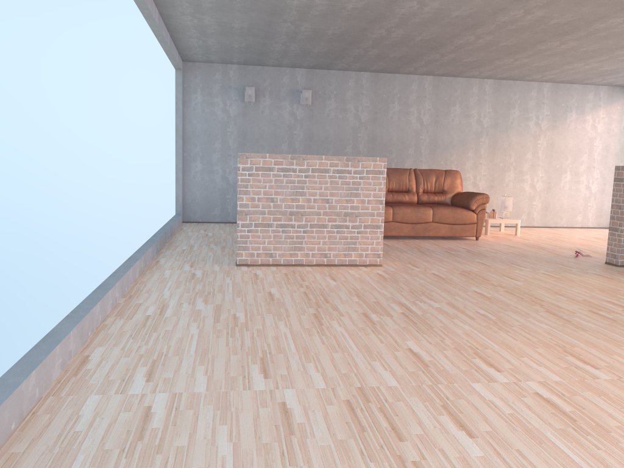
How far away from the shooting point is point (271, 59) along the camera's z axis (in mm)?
7846

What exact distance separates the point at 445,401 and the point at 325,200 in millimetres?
3079

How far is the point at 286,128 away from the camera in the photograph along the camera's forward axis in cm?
860

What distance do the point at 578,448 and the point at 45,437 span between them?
6.14 ft

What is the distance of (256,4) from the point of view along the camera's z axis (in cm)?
516

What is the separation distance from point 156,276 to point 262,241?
1056 mm

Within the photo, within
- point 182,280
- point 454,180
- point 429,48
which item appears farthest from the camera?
point 454,180

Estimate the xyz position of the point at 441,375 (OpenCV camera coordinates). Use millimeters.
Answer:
(612, 667, 2553)

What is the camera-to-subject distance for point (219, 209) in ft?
28.2

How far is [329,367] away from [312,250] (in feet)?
8.58

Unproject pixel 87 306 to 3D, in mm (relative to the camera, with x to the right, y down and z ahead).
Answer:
(-1261, 409, 3034)

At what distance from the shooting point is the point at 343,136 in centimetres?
875

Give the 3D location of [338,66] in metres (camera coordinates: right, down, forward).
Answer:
(0.40, -2.55, 8.21)

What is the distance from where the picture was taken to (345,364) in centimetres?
266

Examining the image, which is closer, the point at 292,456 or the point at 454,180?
the point at 292,456

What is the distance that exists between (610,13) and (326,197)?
10.4 ft

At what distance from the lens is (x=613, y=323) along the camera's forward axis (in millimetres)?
3518

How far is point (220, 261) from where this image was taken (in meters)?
5.29

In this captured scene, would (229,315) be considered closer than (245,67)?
Yes

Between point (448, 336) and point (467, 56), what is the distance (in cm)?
521

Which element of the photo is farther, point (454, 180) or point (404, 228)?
point (454, 180)

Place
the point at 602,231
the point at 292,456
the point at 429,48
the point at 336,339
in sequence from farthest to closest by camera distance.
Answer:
the point at 602,231 > the point at 429,48 > the point at 336,339 > the point at 292,456

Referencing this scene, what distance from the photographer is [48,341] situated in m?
2.44
